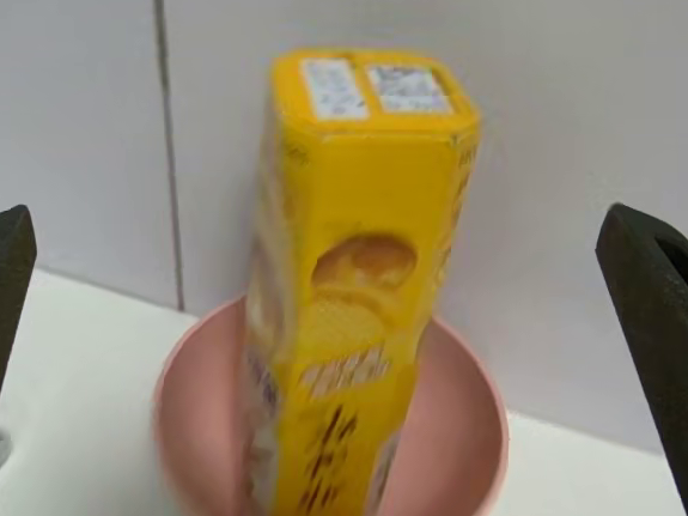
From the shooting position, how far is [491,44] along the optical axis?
29.8 cm

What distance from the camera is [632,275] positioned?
116 millimetres

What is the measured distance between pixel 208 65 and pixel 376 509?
209 mm

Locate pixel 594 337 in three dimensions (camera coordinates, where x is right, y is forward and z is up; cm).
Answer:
(11.8, 38.9, -3.8)

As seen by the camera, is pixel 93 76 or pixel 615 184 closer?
pixel 615 184

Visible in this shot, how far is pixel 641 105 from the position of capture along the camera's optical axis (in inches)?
11.80

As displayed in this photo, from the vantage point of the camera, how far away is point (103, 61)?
1.150 ft

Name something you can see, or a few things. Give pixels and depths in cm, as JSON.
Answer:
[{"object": "box", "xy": [354, 307], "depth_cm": 26.3}, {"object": "bowl", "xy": [468, 451], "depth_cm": 36.5}]

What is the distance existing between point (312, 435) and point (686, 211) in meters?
0.173

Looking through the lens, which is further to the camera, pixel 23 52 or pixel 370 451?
pixel 23 52

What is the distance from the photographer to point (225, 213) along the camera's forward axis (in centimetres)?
39.7

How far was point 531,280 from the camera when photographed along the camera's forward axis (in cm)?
37.6

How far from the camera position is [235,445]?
37.9 centimetres

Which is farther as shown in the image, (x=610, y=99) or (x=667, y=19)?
(x=610, y=99)

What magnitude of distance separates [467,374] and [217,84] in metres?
0.177

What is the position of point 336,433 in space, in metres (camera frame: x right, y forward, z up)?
(-0.004, 0.303, -0.068)

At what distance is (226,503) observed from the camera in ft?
1.179
